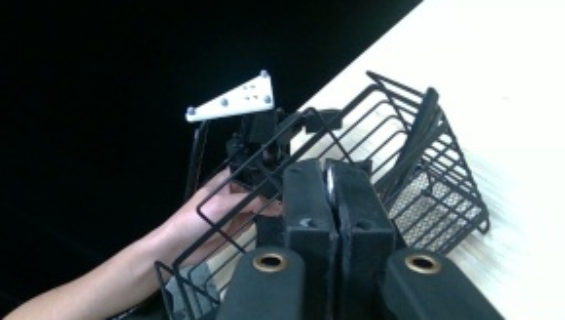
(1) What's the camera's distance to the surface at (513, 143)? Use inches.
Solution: Around 14.6 inches
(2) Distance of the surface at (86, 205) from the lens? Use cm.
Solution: Around 120.9 centimeters
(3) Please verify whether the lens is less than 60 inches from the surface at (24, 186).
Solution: Yes
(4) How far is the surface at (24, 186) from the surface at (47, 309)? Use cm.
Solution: Around 84.0 centimeters
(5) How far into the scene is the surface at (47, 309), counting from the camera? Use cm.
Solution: Around 41.6 centimeters
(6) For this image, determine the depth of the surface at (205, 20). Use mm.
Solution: Around 1043 millimeters
